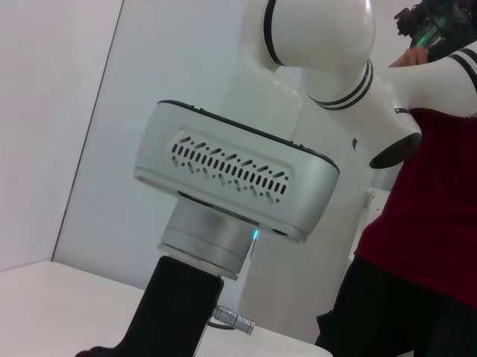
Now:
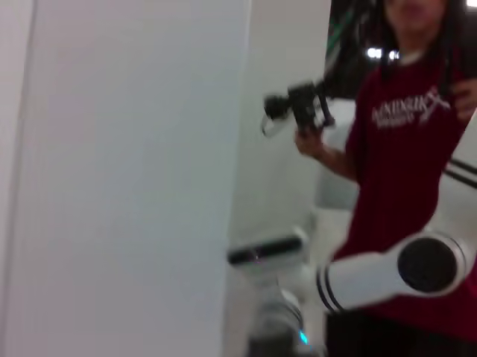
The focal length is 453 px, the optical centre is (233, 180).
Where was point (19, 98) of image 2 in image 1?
[110, 31]
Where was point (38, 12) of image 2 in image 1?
out of view
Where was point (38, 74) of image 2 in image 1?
[130, 12]
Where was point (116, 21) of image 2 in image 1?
out of view
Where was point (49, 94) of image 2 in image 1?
[136, 31]
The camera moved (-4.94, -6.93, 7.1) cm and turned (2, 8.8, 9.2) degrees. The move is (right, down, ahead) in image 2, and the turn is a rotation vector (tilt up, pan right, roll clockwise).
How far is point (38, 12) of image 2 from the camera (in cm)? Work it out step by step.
Same point in image 1: out of view, so can't triangulate
Depth by eye ≈ 82.3 cm
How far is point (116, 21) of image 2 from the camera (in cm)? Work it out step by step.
Same point in image 1: out of view, so can't triangulate
Depth by eye ≈ 84.2 cm
